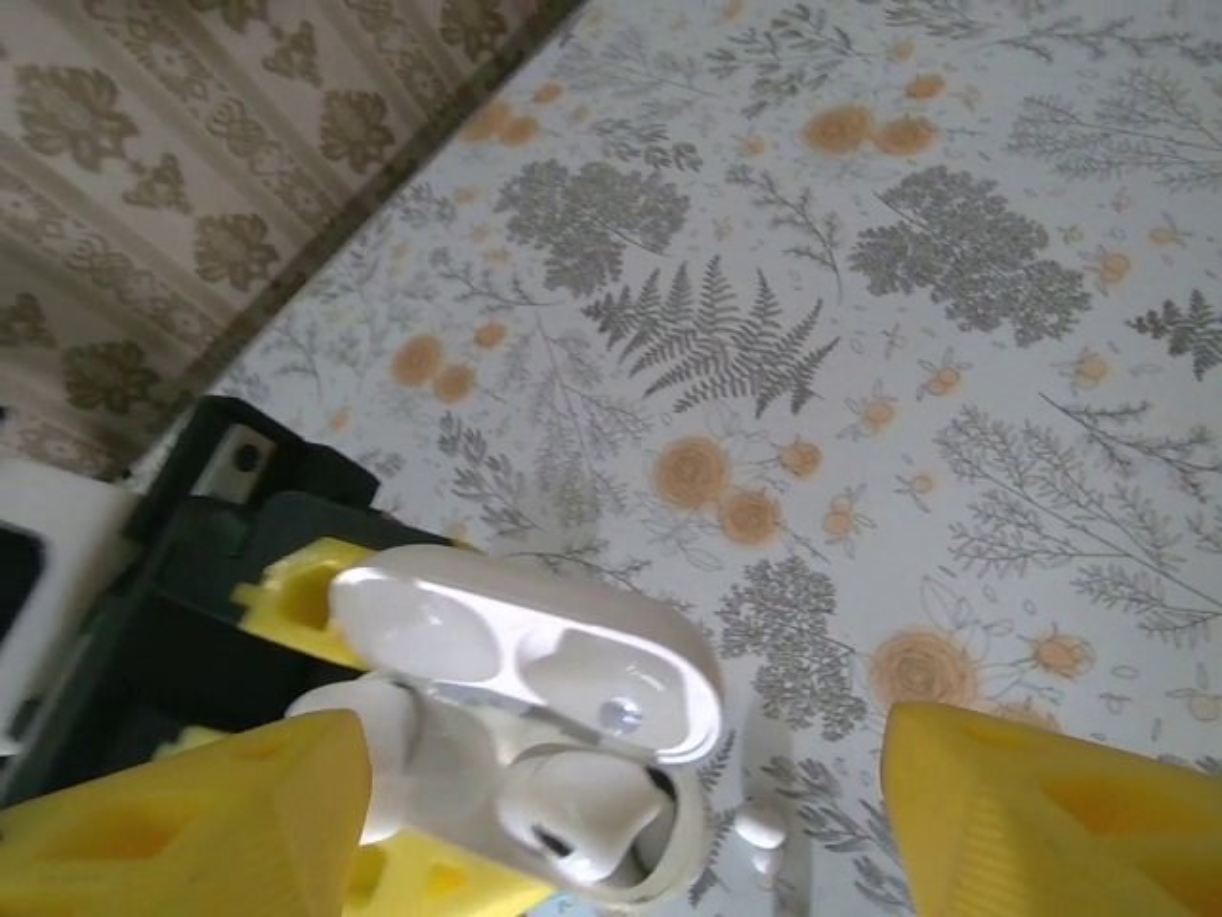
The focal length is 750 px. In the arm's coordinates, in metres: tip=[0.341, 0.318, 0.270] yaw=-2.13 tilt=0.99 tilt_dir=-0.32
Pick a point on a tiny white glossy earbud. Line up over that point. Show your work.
Tiny white glossy earbud: at (760, 826)
Where the gripper would land: (647, 751)
Offset right in the picture ≈ -0.028 m (measured in the arm's xy plane; from this camera angle, the point appears right of the landing spot)
Offset up in the picture ≈ 0.000 m
Picture right, in the arm's axes = (cos(yaw), sin(yaw)) = (cos(-2.13), sin(-2.13)) = (-0.531, -0.848)
Picture up, in the arm's axes = (-sin(yaw), cos(yaw)) = (0.848, -0.531)
Move = offset right × picture right + offset up × picture up = -0.028 × (-0.531, -0.848) + 0.000 × (0.848, -0.531) = (0.015, 0.024) m
Goal = tip + move = (0.341, 0.318) + (0.015, 0.024) = (0.356, 0.342) m
Length of the move = √(0.015² + 0.024²) = 0.028 m
Lined up before moving (within 0.02 m)? 0.028 ≥ 0.02, so no
